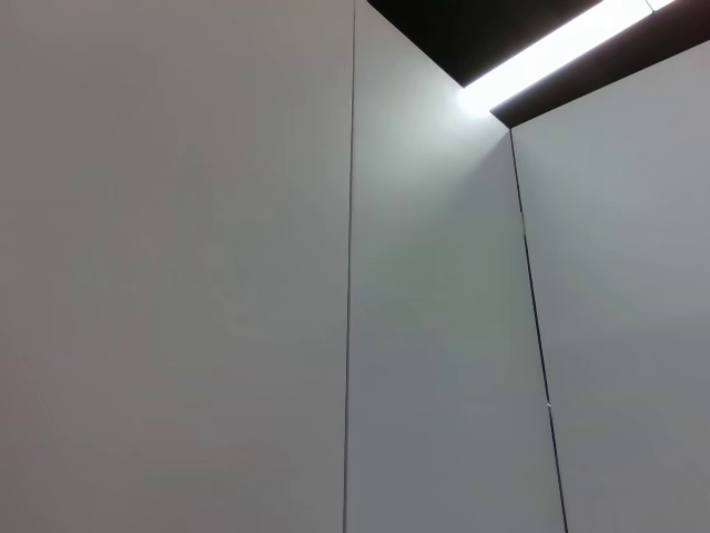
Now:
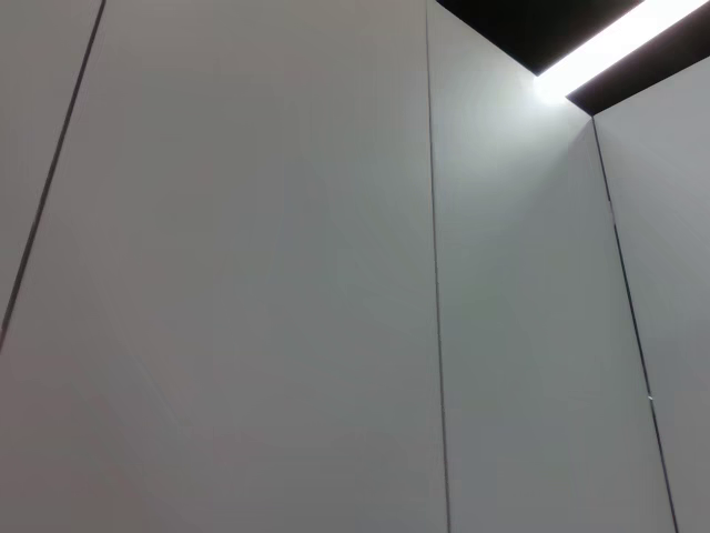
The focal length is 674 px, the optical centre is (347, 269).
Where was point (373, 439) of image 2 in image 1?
[276, 438]
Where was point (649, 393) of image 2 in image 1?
[548, 400]
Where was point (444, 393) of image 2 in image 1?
[351, 394]
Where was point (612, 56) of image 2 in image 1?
[533, 74]
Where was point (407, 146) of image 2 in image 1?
[329, 143]
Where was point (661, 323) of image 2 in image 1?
[563, 333]
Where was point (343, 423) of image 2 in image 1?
[245, 422]
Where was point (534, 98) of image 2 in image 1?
[457, 108]
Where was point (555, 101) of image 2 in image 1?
[476, 113]
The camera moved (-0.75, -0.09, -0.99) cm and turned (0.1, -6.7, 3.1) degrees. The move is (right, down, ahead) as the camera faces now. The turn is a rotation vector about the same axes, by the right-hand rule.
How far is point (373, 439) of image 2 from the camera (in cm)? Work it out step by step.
Match in image 1: (276, 438)
Lens distortion: small
With the camera's turn undone = (276, 438) rotated by (-0.1, 6.7, -3.1) degrees = (364, 440)
Parallax in x = 364 - 373 = -9 px, too small to triangulate
Estimated depth ≈ 60.6 cm
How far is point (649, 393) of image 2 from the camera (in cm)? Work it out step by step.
Match in image 1: (548, 400)
Lens distortion: small
With the camera's turn undone = (548, 400) rotated by (-0.1, 6.7, -3.1) degrees = (645, 393)
Parallax in x = 645 - 649 = -4 px, too small to triangulate
Estimated depth ≈ 101.2 cm
